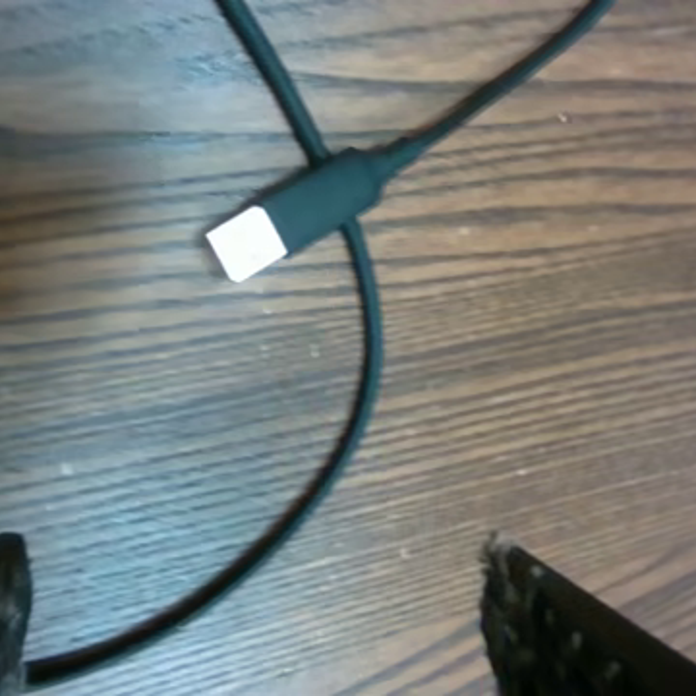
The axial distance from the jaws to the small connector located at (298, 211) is 6 centimetres.
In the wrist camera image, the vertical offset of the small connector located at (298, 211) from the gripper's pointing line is 4 centimetres up.
